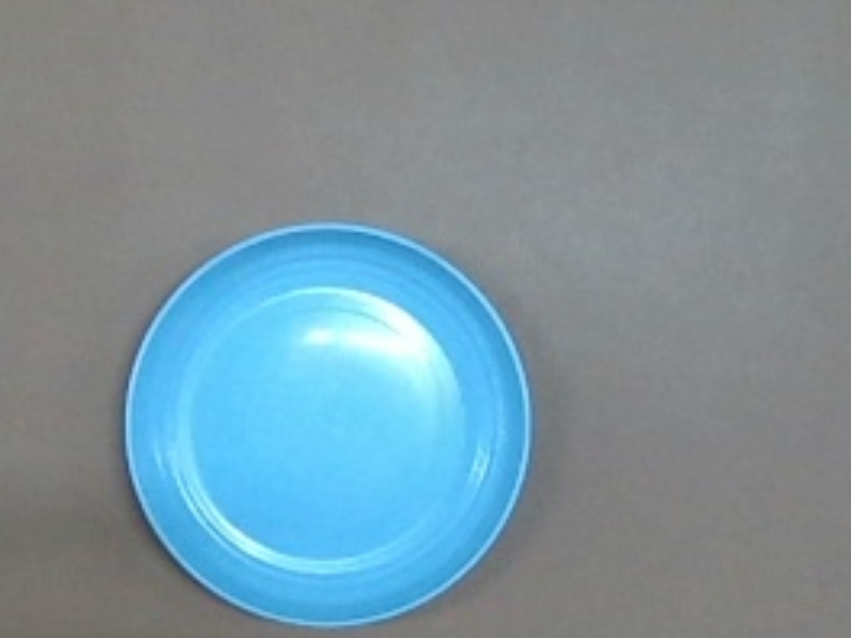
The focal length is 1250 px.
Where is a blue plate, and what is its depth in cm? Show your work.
Location: (327, 417)
Opposite edges: (127, 426), (530, 426)
Span in pixels = 530 - 127 = 403 px
True span: about 19.8 cm
Depth = focal length * true span / span in pixels = 1250 * 19.8 / 403 = 61.4 cm
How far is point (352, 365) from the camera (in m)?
0.626
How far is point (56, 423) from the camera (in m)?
0.636
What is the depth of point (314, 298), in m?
0.622
